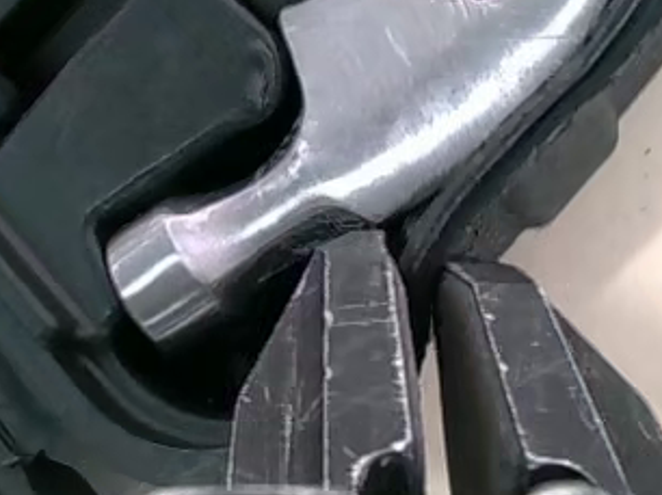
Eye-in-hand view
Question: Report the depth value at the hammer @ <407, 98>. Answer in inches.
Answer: 4.2

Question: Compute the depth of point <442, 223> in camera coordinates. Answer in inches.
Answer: 4.1

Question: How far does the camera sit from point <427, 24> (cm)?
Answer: 11.3

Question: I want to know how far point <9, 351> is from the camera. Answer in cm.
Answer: 12.5

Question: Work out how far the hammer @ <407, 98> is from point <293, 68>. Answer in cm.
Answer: 2.4

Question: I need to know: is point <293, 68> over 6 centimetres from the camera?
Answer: yes

